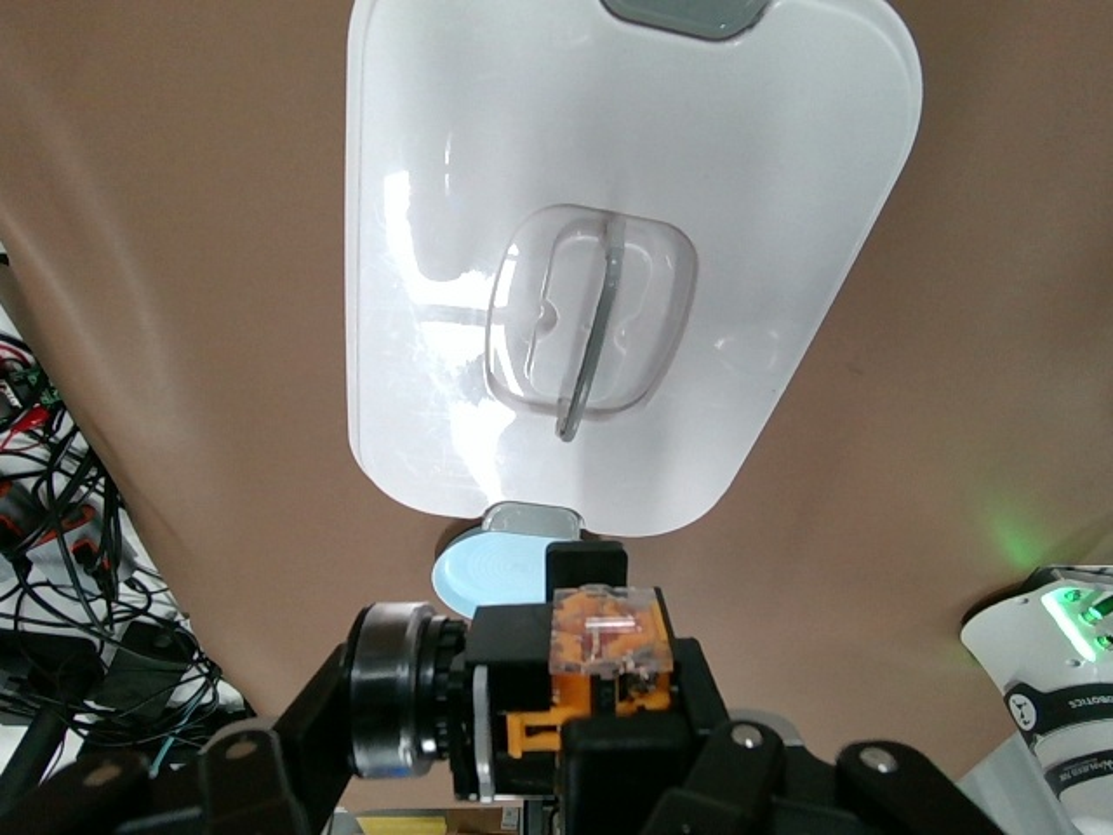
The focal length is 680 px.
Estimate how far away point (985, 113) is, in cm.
42.3
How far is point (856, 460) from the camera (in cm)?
62.1
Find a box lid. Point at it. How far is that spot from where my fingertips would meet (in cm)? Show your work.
Where the fingertips would meet: at (515, 665), depth: about 16.4 cm
Box lid: at (451, 207), depth: about 29.4 cm
Forward = object depth - fingertip depth = 29.4 - 16.4 = 13.0 cm
Right of the fingertips: about -3.7 cm
Down from the fingertips: about -15.3 cm
Distance = sqrt(forward^2 + right^2 + down^2) = sqrt(13.0^2 + (-3.7)^2 + (-15.3)^2) = 20.4 cm
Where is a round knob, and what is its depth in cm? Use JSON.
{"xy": [597, 331], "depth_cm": 30.1}
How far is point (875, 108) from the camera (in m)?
0.268
